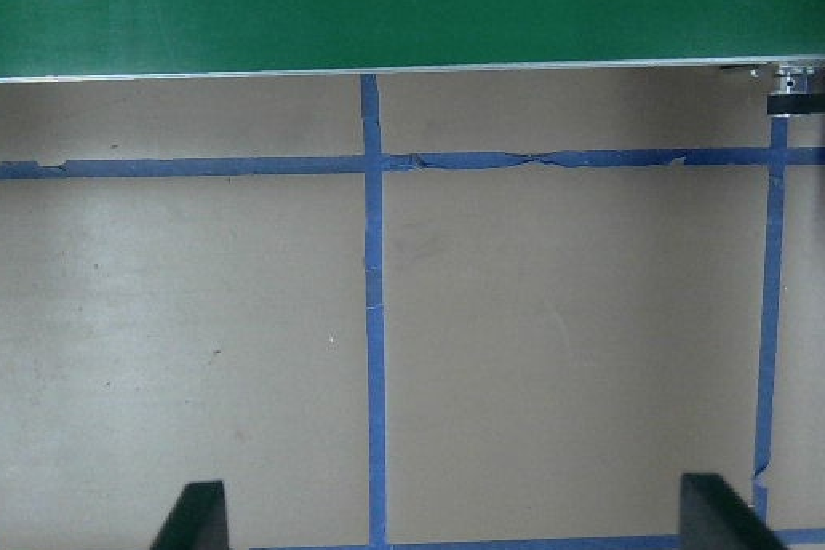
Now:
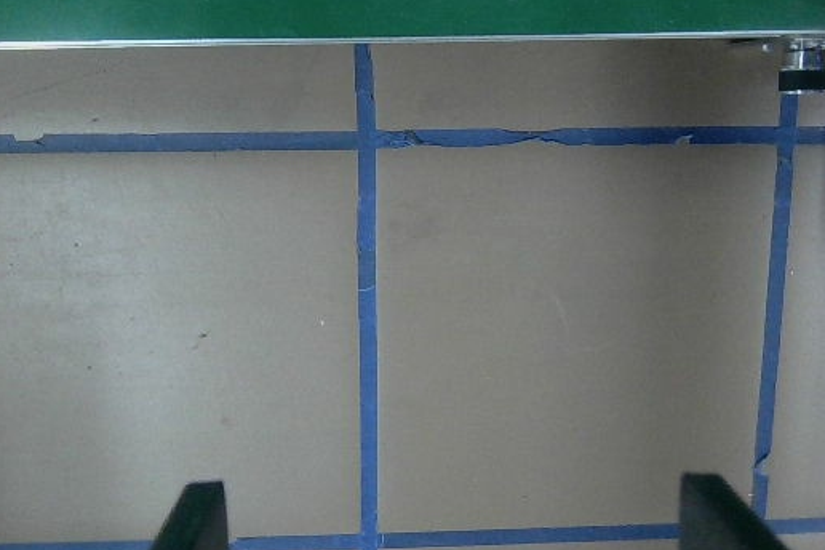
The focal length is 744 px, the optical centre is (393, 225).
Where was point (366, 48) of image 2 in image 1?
[372, 78]
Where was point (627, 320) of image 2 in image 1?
[626, 335]
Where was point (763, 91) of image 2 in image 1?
[753, 115]
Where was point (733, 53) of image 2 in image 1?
[723, 79]
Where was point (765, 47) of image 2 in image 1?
[753, 73]
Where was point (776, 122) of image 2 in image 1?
[766, 143]
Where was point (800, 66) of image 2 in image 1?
[787, 90]
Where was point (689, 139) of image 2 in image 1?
[683, 161]
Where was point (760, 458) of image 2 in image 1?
[759, 469]
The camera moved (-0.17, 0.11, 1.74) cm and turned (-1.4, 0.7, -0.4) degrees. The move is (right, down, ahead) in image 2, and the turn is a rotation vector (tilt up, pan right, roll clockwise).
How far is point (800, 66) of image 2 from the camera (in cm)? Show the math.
Match in image 1: (787, 90)
Lens distortion: small
With the camera's turn undone = (787, 90) rotated by (1.4, -0.7, 0.4) degrees = (778, 75)
Parallax in x = 778 − 800 = -22 px
Pixels from centre = 778 − 393 = 385 px
Depth = (focal length × move right − pixels from centre × move ahead) ÷ parallax = (744 × (-0.17) − 385 × 1.74) ÷ (-22) = (-126.48 − 669.9) ÷ (-22) = -796.38 ÷ (-22) = 36.2 cm
